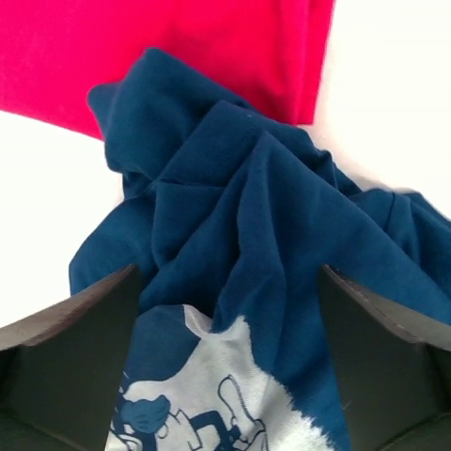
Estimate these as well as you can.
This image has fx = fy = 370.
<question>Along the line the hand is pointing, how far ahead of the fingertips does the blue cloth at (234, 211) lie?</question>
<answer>23 mm from the fingertips.</answer>
